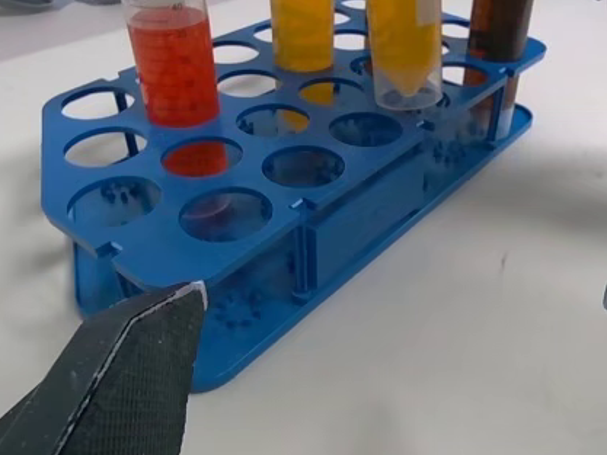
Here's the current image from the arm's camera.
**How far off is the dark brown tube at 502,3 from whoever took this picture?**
Roughly 25.7 centimeters from the viewpoint.

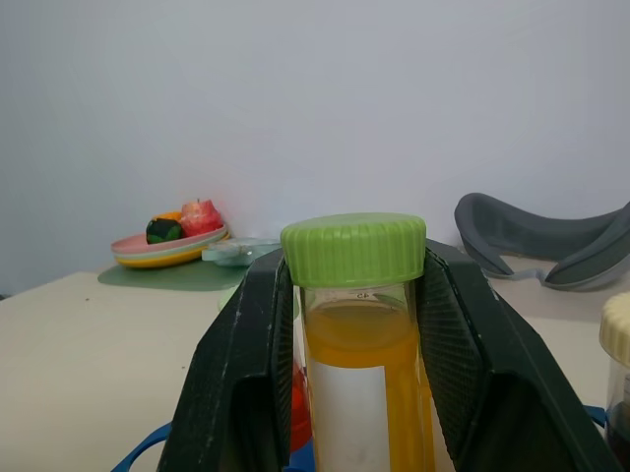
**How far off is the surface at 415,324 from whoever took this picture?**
Roughly 9.0 centimeters from the viewpoint.

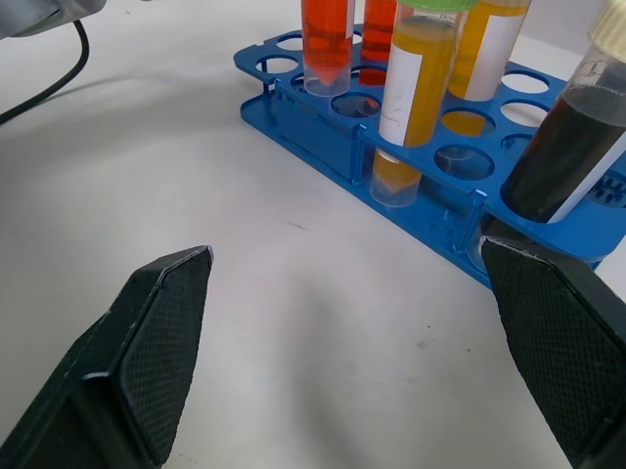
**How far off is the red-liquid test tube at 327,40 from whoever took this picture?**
Roughly 20.5 centimeters from the viewpoint.

